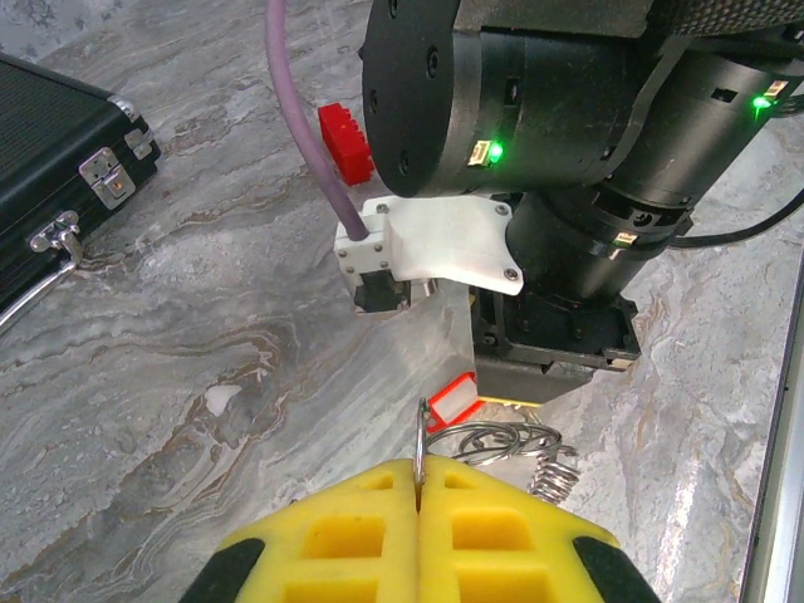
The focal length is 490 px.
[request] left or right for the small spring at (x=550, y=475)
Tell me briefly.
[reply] Looks like right.
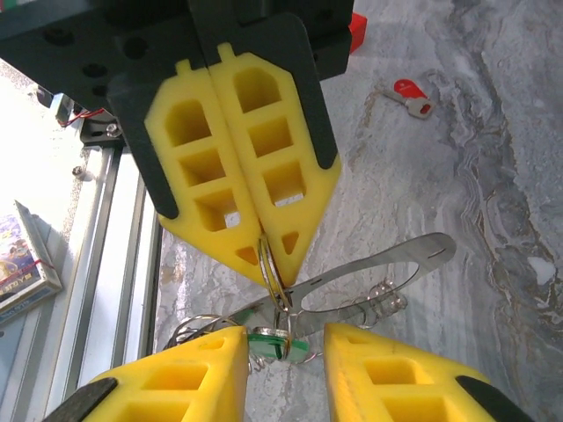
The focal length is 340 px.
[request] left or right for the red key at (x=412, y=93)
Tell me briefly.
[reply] Looks like right.
